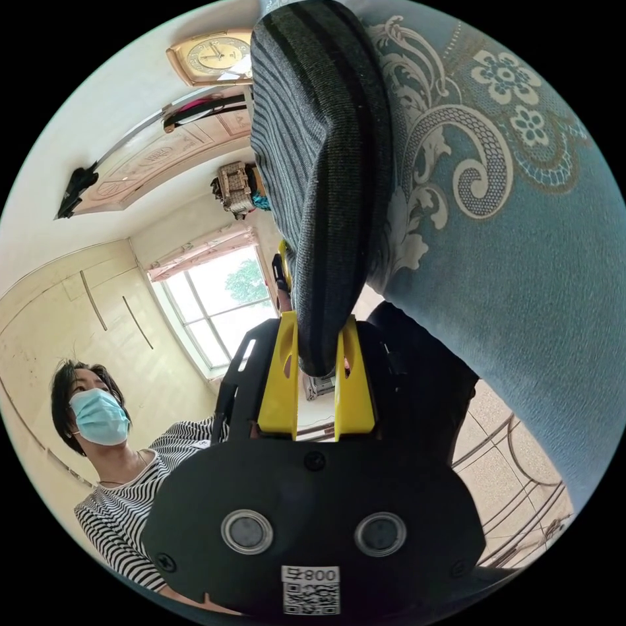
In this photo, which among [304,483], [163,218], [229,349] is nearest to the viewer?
[304,483]

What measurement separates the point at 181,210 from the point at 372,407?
2.843 m

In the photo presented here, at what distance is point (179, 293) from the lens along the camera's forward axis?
2592 millimetres

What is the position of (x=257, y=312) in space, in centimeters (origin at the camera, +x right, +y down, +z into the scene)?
(-92.4, -1.5, 300.3)

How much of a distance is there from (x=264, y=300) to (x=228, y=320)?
0.762m

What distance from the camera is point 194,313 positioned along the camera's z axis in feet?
9.218

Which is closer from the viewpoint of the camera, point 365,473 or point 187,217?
point 365,473

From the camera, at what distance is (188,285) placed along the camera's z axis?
8.390ft

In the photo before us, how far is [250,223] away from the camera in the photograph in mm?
2158

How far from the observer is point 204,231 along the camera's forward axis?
6.733 ft

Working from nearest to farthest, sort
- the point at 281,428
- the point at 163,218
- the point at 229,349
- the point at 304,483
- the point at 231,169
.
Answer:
the point at 304,483
the point at 281,428
the point at 231,169
the point at 163,218
the point at 229,349

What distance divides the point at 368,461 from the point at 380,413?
2.2cm

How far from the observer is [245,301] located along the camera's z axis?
286.1cm

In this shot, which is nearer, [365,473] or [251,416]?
[365,473]

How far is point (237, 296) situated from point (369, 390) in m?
3.007

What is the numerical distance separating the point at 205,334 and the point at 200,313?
43.0cm

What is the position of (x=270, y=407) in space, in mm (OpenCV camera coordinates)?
(-16, 36, 64)

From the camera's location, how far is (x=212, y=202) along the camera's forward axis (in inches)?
74.47

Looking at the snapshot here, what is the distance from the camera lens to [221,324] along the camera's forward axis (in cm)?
302.0

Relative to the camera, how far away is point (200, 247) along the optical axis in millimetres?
2082

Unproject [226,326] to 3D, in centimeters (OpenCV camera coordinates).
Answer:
(-152.8, 23.5, 306.1)

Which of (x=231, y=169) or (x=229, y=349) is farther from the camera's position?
(x=229, y=349)

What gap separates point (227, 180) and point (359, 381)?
188.4cm
